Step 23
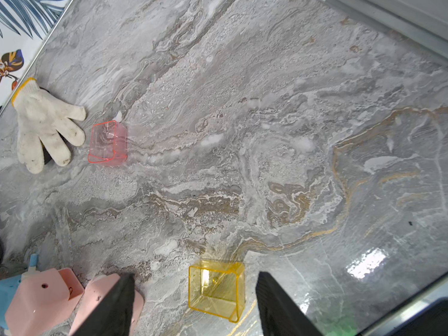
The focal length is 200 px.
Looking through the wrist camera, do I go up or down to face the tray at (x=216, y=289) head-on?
down
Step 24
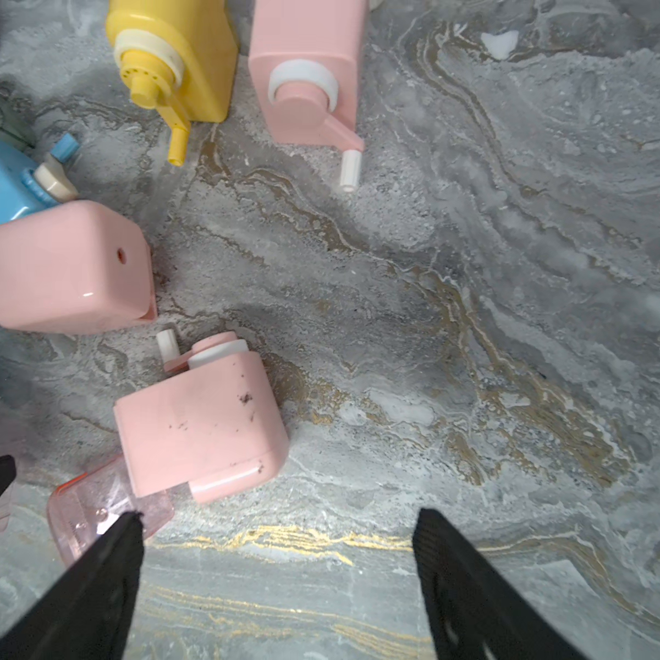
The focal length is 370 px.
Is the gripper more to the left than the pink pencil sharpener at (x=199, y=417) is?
No
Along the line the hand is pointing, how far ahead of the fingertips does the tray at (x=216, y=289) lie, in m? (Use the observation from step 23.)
0.101
